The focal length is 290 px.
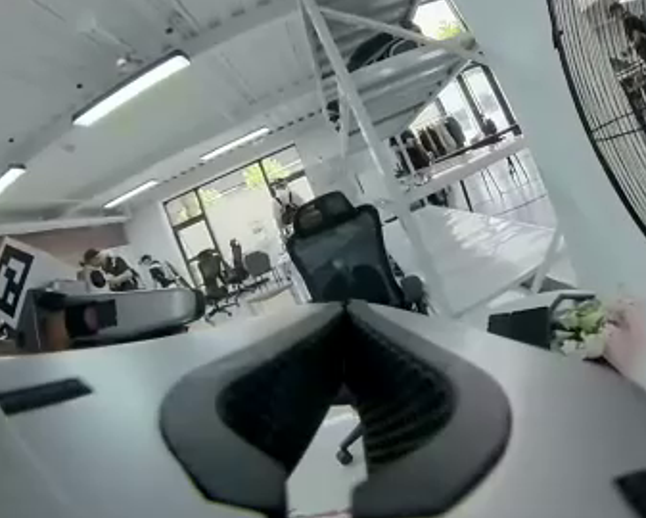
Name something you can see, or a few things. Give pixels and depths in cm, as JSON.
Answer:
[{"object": "phone", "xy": [524, 327], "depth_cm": 49.4}]

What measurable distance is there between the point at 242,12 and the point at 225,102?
173.1 centimetres

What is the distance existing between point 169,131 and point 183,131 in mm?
246

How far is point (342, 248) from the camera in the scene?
1.496m

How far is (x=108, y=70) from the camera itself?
6.383 ft

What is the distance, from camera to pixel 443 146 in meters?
3.893

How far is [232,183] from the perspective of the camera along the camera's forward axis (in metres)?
4.661

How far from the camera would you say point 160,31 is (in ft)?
5.723

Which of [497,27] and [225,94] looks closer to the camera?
[497,27]

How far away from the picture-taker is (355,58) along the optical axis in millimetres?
1003

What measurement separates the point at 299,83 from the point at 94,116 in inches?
109.02

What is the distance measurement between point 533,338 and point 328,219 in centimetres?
114.4

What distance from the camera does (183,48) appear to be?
201.9 centimetres

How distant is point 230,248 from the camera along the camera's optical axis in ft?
15.748

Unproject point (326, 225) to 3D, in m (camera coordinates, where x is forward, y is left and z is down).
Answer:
(1.504, -0.019, -0.171)

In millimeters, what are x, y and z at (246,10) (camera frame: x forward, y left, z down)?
(1859, 744, -2077)

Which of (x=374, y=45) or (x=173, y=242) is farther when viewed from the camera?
(x=173, y=242)

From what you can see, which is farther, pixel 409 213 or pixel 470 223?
pixel 470 223
